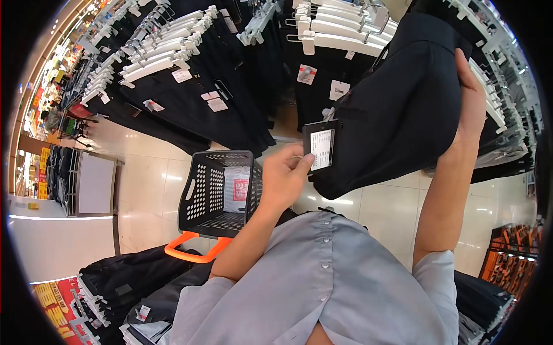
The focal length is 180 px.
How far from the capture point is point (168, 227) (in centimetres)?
152.6

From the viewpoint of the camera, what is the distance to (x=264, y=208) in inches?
10.69

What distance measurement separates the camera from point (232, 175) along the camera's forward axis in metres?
1.369

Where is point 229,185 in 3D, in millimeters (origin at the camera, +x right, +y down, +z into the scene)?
(-375, 99, 1362)

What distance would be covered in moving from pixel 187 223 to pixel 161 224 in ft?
3.432

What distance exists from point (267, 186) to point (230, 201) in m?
1.114

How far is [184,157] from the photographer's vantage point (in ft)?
5.067

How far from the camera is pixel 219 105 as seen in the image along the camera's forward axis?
0.546m

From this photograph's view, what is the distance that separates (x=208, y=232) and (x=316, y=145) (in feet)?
2.593

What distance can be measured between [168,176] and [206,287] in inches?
63.67

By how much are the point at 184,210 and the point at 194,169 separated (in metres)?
0.245

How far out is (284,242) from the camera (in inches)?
13.59

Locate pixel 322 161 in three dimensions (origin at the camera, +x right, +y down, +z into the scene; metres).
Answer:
(0.078, -0.020, 0.299)

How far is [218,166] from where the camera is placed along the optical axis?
1.257 metres

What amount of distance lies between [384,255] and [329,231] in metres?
0.133

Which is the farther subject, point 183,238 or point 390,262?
point 183,238

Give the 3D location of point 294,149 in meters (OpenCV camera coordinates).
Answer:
(0.026, -0.036, 0.269)

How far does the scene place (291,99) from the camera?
4.341 ft

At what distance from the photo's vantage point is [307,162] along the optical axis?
10.72 inches
